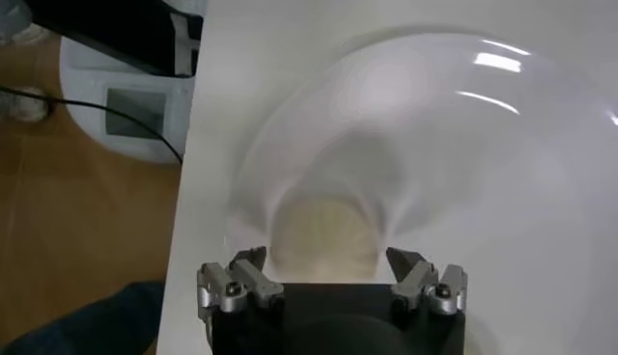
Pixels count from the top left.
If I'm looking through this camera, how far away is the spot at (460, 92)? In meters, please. I'd say 0.248 meters.
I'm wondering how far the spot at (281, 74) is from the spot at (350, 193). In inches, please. Just about 4.7 inches.
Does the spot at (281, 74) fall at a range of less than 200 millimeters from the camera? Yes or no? no
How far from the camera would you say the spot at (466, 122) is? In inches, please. I'd estimate 9.9 inches.
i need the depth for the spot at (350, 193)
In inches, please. 10.2 inches from the camera.
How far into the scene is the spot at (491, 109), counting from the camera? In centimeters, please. It's roughly 24.7 centimeters from the lens.
